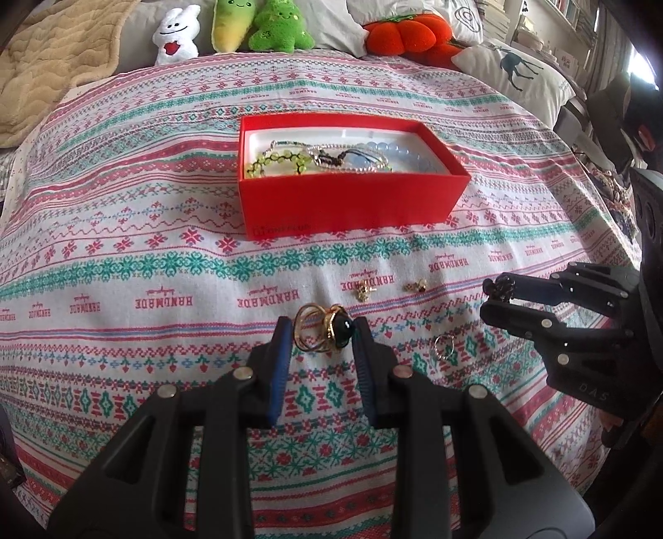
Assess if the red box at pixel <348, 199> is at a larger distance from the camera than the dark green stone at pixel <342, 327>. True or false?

true

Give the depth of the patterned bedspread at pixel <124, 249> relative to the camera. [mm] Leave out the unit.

143

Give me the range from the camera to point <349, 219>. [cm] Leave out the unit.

18.6

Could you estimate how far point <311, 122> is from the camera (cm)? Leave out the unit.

20.0

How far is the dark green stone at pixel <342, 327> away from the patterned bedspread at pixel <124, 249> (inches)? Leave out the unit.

6.2

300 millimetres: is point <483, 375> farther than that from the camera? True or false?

false

